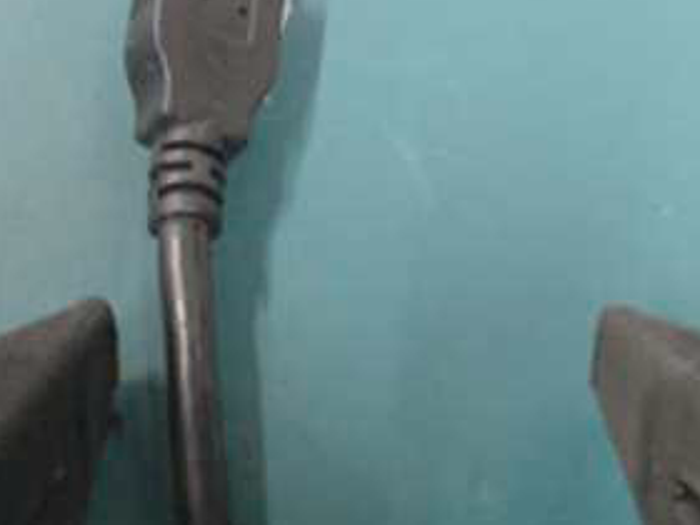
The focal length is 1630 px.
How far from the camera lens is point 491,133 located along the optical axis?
17.0 centimetres

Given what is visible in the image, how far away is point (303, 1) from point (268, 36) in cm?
1.6

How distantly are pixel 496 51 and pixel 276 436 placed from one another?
0.05 metres

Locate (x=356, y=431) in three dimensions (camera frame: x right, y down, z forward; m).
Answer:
(0.001, 0.018, 0.169)

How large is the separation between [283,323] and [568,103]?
0.04 metres

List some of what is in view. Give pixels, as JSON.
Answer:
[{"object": "wire", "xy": [196, 488]}]

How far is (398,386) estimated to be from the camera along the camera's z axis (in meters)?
0.17

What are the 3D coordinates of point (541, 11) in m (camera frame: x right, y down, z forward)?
(0.021, -0.027, 0.178)

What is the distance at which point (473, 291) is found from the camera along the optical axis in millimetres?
161

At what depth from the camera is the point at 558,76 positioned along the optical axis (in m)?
0.17

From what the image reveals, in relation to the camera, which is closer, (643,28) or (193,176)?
(193,176)

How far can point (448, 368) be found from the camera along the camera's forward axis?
16.4 cm

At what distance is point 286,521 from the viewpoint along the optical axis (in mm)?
166

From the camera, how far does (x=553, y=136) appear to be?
0.559 ft

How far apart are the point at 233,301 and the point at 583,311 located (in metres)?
0.04

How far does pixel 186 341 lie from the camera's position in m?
0.16
